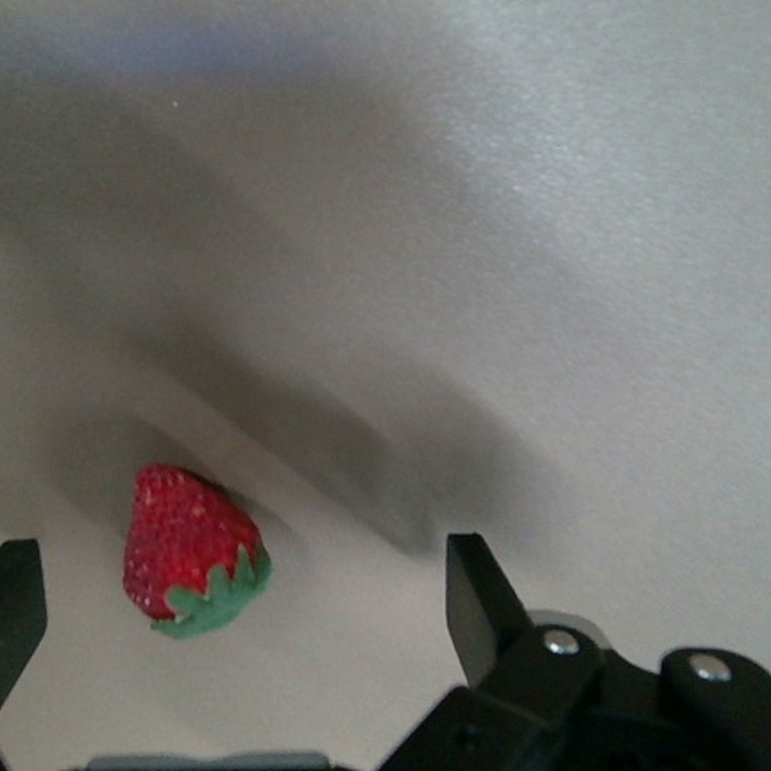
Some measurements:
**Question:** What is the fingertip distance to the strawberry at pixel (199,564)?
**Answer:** 2.3 centimetres

